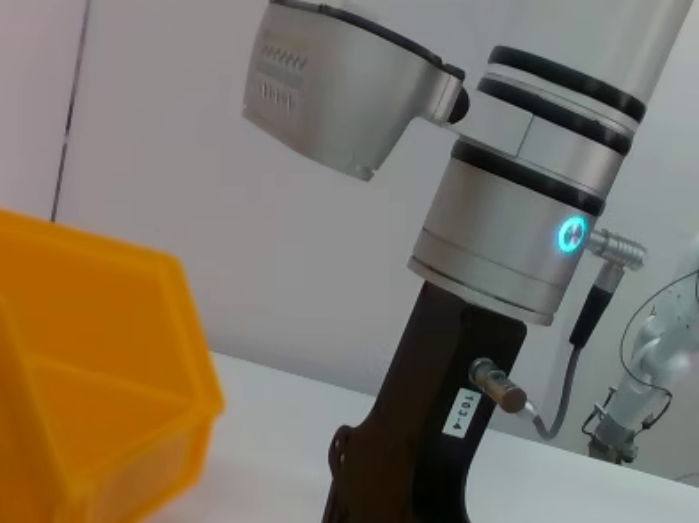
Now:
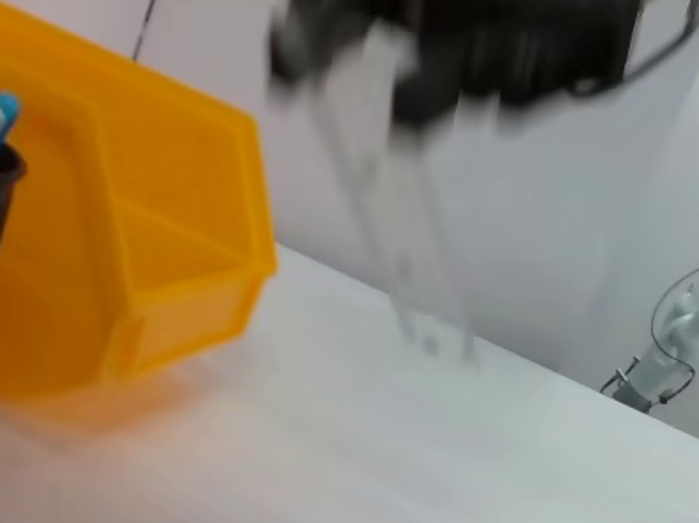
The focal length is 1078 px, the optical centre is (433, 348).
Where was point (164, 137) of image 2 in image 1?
[86, 292]
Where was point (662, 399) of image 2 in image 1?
[645, 425]
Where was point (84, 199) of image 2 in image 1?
[3, 389]
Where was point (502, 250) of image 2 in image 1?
hidden
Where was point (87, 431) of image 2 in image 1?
out of view
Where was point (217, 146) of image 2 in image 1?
[142, 292]
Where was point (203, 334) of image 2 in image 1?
[155, 490]
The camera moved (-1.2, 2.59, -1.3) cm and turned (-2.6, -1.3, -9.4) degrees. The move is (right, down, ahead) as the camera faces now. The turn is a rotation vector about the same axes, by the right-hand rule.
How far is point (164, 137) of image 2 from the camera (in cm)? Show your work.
Match in image 1: (86, 292)
Lens distortion: small
Without the rotation = (86, 292) rotated by (2.6, 1.3, 9.4) degrees = (129, 190)
Disparity in y = 190 - 137 = 53 px
Pixels from centre = 190 - 348 = -158 px
Depth = (focal length * move down - pixels from centre * move ahead) / disparity = (1078 * 2.59 - (-158) * (-1.3)) / 53 = (2792.02 - 205.4) / 53 = 2586.62 / 53 = 48.8 cm
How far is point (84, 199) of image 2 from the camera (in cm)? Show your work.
Match in image 1: (3, 389)
Lens distortion: small
Without the rotation = (3, 389) rotated by (2.6, 1.3, 9.4) degrees = (34, 272)
Disparity in y = 272 - 199 = 73 px
Pixels from centre = 272 - 348 = -76 px
Depth = (focal length * move down - pixels from centre * move ahead) / disparity = (1078 * 2.59 - (-76) * (-1.3)) / 73 = (2792.02 - 98.8) / 73 = 2693.22 / 73 = 36.9 cm
